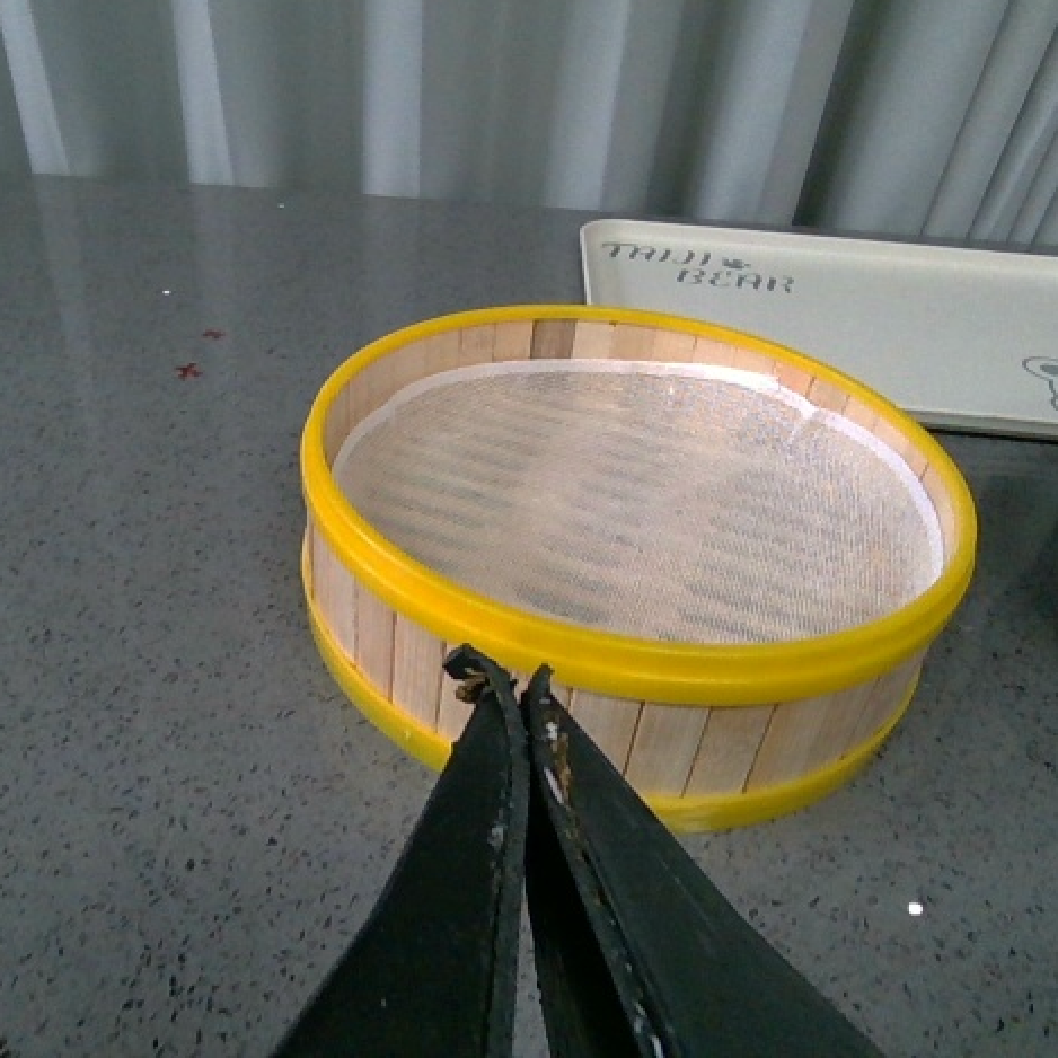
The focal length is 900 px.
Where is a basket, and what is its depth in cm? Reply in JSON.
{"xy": [659, 506], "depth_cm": 33.3}
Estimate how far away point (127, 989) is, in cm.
21.0
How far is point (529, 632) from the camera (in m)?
0.221
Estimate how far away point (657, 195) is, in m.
0.736
